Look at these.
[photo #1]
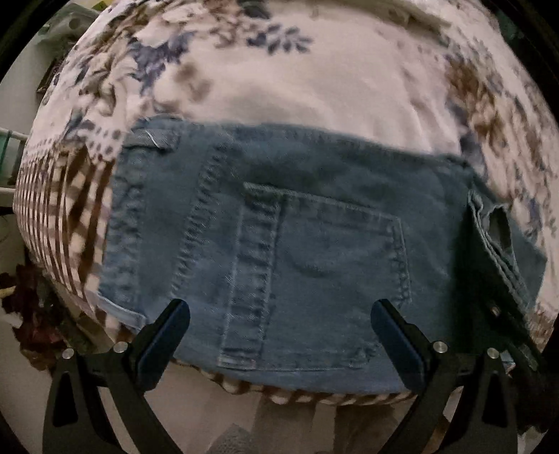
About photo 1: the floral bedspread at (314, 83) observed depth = 238 millimeters.
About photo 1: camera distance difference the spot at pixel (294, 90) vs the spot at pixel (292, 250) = 50 millimeters.
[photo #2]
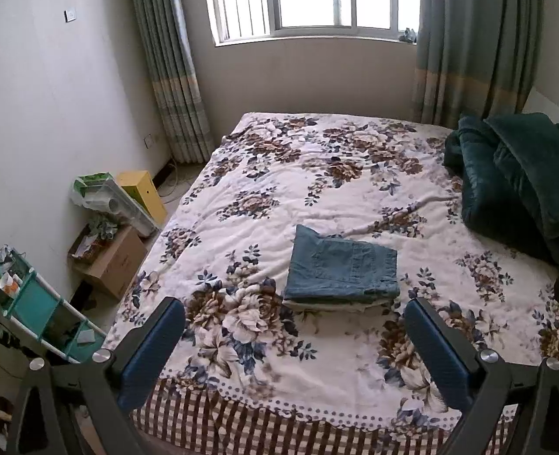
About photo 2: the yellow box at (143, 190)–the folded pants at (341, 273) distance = 1559 millimeters.
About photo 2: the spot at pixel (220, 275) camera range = 853 millimeters.
